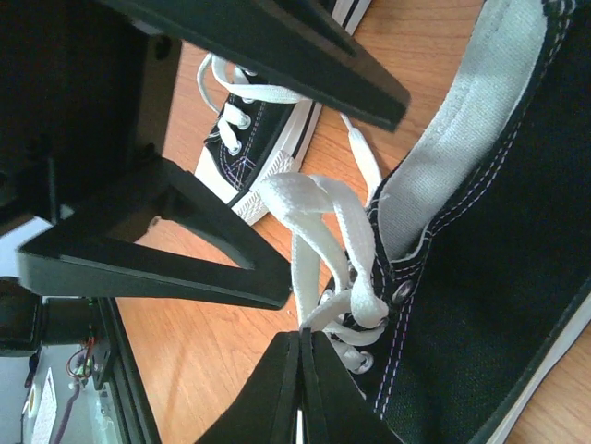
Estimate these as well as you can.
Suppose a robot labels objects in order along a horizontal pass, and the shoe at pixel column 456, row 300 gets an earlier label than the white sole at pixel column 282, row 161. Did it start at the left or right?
right

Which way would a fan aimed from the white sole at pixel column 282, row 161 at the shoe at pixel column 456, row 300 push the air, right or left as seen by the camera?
right

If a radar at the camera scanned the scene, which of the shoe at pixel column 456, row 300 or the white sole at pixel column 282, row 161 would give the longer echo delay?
the white sole

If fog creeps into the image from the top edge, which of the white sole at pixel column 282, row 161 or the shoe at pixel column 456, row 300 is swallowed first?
the white sole

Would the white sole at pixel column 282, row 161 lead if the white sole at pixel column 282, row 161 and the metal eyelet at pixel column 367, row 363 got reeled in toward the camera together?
no

